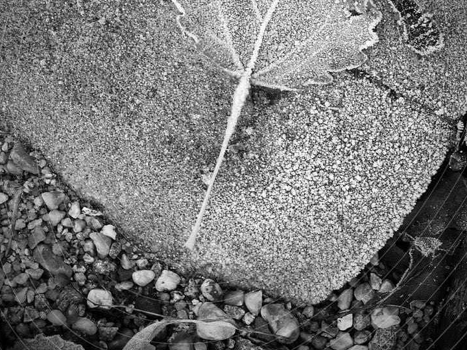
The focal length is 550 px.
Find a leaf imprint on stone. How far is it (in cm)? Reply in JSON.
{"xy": [275, 6], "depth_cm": 15.6}
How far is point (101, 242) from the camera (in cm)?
15.9
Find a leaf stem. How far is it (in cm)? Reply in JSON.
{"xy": [237, 104], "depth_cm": 15.7}
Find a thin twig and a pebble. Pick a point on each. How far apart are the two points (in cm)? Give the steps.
Thin twig: at (13, 217), depth: about 15.9 cm
Pebble: at (51, 260), depth: about 15.7 cm
Offset across the image: about 1.7 cm
Depth offset = 15.9 - 15.7 = 0.2 cm
Total distance = sqrt(offset across the image^2 + depth offset^2) = sqrt(1.7^2 + 0.2^2) = 1.7 cm
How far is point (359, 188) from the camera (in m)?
0.158
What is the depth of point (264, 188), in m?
0.158
